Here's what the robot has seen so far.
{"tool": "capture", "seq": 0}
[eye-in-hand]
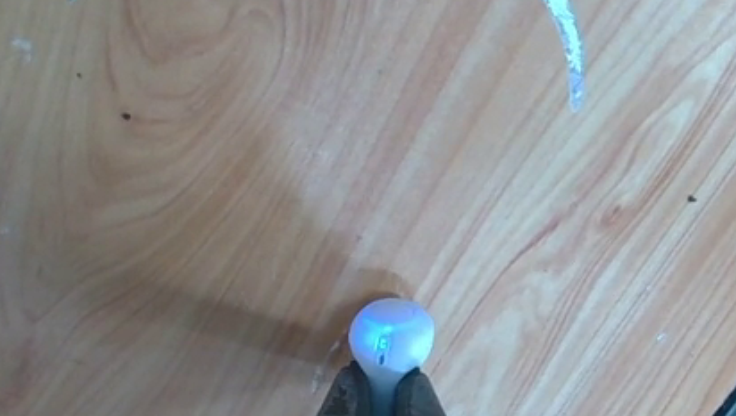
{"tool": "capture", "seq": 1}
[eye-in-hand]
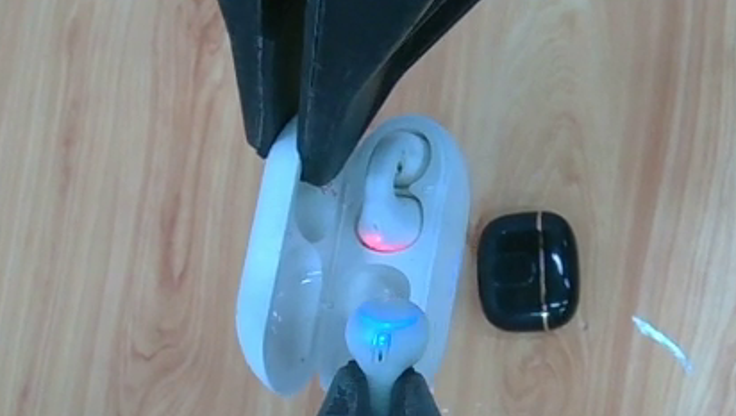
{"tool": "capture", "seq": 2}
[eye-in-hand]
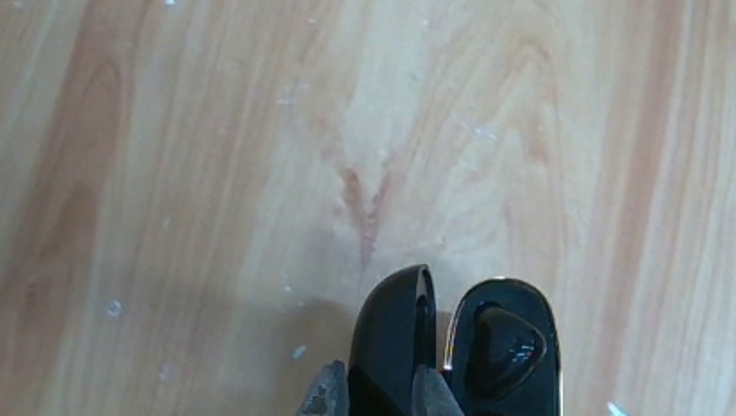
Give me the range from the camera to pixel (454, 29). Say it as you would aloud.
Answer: Eight inches
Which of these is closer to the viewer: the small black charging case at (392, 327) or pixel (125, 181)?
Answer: The small black charging case at (392, 327)
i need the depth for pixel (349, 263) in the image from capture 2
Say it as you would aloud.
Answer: Seven inches
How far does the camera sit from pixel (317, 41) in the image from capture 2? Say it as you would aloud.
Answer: Seven inches
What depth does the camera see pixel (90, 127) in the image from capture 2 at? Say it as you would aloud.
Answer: Seven inches
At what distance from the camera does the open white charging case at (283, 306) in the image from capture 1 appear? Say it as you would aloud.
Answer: Six inches
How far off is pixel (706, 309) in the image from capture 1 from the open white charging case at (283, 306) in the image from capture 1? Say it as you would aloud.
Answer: Nine inches
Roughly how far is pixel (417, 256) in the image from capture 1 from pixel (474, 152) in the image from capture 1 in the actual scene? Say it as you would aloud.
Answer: Eight inches
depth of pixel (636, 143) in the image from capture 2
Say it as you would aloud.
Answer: Nine inches
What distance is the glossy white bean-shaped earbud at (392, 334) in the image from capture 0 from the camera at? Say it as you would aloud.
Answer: Six inches
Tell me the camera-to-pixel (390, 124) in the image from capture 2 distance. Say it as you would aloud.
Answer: Eight inches
